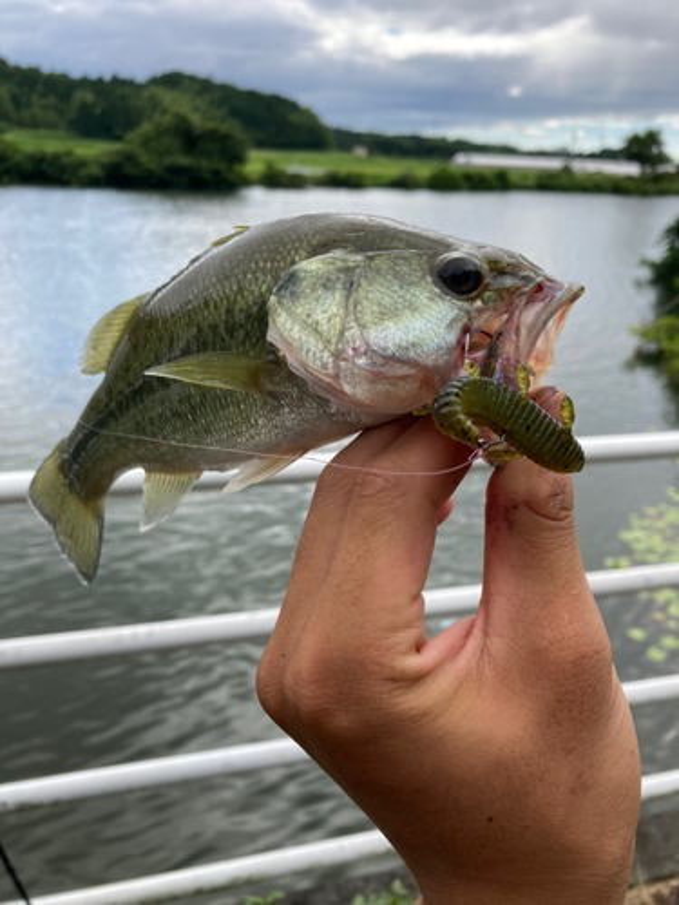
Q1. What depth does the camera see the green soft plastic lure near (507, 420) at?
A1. roughly 289 mm

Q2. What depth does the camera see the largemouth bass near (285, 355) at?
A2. roughly 322 mm

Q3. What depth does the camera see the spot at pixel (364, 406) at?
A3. roughly 316 mm

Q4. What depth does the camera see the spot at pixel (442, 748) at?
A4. roughly 302 mm

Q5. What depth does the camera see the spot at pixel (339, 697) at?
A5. roughly 299 mm

